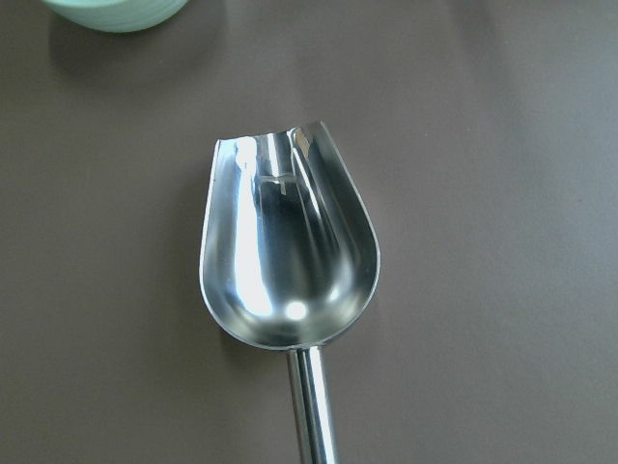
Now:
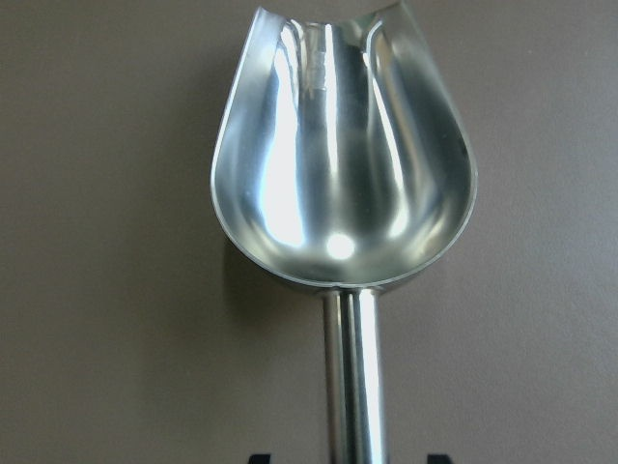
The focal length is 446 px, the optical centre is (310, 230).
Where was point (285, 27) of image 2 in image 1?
[239, 150]
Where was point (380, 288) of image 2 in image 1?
[323, 344]
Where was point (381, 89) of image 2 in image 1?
[313, 186]
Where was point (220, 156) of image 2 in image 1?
[205, 260]
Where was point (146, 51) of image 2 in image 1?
[140, 175]
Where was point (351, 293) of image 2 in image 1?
[303, 350]
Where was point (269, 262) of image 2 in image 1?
[249, 333]
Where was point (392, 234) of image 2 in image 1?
[330, 298]
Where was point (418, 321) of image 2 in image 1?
[364, 353]
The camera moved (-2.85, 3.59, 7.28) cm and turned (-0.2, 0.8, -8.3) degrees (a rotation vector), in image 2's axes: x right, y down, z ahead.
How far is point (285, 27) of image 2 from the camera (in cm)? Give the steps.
In image 1: (239, 150)
Lens distortion: small
Without the rotation = (239, 150) rotated by (0.2, -0.8, 8.3) degrees = (245, 138)
Disparity in y = 138 - 27 = 111 px
Pixels from centre = 138 - 230 = -92 px
Depth = (focal length × move down - pixels from centre × move ahead) / disparity = (446 × 3.59 - (-92) × 7.28) / 111 = (1601.14 - (-669.76)) / 111 = 2270.9 / 111 = 20.5 cm
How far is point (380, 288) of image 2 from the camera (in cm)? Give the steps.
In image 1: (323, 344)
Lens distortion: small
Without the rotation = (323, 344) rotated by (0.2, -0.8, 8.3) degrees = (300, 343)
Disparity in x = 300 - 380 = -80 px
Pixels from centre = 300 - 310 = -10 px
Depth = (focal length × move right - pixels from centre × move ahead) / disparity = (446 × (-2.85) - (-10) × 7.28) / (-80) = (-1271.1 - (-72.8)) / (-80) = -1198.3 / (-80) = 15.0 cm
